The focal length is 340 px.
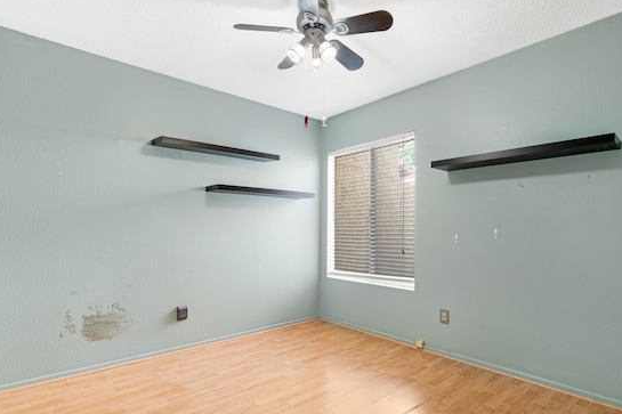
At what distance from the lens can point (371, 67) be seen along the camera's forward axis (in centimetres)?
299

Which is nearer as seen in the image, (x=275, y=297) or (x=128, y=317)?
(x=128, y=317)

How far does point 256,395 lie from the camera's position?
2294 mm

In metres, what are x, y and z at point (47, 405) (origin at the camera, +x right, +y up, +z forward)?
(-1.70, -1.29, 2.20)

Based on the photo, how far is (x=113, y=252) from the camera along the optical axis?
9.52 feet

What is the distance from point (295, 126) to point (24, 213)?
2.70m

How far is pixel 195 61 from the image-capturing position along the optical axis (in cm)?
296

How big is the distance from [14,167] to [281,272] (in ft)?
8.23

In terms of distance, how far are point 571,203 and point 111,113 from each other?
12.0 feet

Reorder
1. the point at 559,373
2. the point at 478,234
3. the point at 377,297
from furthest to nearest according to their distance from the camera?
the point at 377,297, the point at 478,234, the point at 559,373

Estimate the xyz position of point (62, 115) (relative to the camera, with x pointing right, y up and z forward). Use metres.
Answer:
(-1.94, 0.71, 2.75)

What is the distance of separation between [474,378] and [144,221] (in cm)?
303

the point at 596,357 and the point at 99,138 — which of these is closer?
the point at 596,357

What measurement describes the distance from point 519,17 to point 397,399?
2694 millimetres

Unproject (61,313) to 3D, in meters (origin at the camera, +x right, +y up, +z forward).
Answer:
(-1.92, -0.82, 2.65)

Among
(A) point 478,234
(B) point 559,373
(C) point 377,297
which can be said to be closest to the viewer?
(B) point 559,373

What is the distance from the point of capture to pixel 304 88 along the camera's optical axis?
11.3ft

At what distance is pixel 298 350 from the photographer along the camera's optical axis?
123 inches

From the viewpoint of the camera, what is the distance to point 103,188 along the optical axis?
2.88m

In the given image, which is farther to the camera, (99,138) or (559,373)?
(99,138)

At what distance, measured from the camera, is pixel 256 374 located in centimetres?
263

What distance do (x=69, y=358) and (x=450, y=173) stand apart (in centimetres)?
350

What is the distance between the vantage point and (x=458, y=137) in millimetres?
3010
